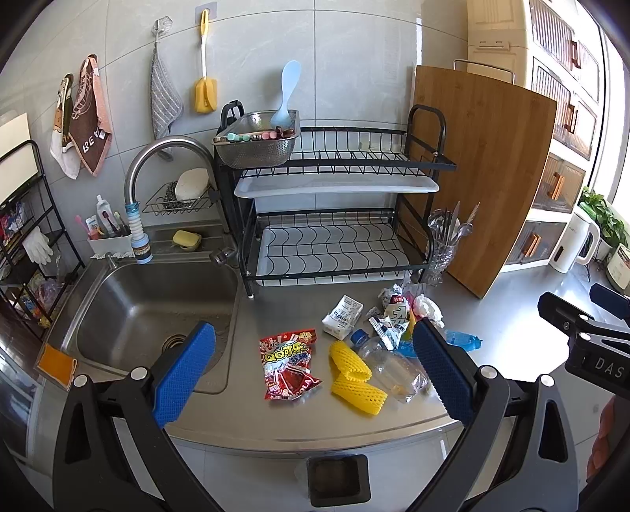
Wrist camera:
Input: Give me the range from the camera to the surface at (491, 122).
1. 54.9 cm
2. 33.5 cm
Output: 2.
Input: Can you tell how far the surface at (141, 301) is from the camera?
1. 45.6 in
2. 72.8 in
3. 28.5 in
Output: 3.
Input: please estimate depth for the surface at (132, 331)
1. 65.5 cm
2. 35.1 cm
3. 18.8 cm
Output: 1.
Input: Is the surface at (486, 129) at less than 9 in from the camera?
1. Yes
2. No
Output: 2.
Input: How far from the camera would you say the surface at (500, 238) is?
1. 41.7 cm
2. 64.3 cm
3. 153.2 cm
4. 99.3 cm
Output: 1.
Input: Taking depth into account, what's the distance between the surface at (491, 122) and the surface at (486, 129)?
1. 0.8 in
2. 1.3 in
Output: 1.
